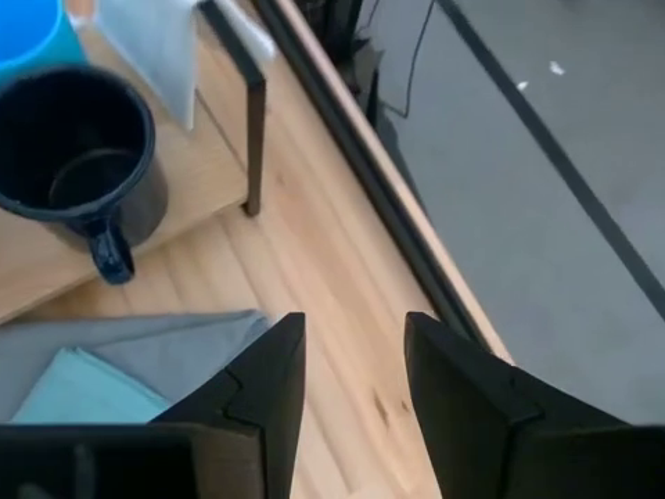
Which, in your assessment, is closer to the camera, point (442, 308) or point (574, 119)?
point (442, 308)

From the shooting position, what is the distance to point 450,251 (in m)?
1.37

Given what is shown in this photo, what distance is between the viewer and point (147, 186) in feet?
0.90

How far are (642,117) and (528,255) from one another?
78.1 cm

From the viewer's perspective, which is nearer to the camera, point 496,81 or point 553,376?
point 553,376

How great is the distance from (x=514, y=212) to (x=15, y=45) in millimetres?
1411

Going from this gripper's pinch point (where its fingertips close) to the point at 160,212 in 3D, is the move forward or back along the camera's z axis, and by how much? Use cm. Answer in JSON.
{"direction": "forward", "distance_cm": 21.4}

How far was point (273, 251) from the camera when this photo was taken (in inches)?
15.53

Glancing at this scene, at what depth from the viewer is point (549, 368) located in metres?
1.33

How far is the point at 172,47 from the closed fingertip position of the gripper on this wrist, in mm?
263

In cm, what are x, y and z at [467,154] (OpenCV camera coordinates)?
(44.4, -31.2, 149.5)

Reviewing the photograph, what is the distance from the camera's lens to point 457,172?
1467 mm

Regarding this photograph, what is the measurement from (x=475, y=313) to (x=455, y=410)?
329mm

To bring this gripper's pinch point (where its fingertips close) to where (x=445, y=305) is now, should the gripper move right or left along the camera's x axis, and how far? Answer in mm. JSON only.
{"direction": "right", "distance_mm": 90}

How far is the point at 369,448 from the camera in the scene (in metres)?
0.36

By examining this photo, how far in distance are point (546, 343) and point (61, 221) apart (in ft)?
4.54

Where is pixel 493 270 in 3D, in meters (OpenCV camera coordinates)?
(0.491, 0.066, 1.385)

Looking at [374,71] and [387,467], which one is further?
[374,71]

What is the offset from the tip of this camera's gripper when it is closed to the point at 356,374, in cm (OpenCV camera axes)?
(1.3, 8.5, 26.5)

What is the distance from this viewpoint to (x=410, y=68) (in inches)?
61.63

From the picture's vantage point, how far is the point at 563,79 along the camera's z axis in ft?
5.49

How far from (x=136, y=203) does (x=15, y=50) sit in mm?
150

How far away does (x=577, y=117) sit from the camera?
1.63 m

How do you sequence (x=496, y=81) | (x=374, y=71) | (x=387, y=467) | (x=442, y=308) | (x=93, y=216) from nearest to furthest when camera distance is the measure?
(x=93, y=216) < (x=387, y=467) < (x=442, y=308) < (x=374, y=71) < (x=496, y=81)

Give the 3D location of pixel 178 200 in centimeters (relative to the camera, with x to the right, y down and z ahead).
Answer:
(-12.0, -3.8, 34.7)

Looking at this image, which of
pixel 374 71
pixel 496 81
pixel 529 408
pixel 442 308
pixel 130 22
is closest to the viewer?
pixel 529 408

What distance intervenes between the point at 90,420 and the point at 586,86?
1.91 metres
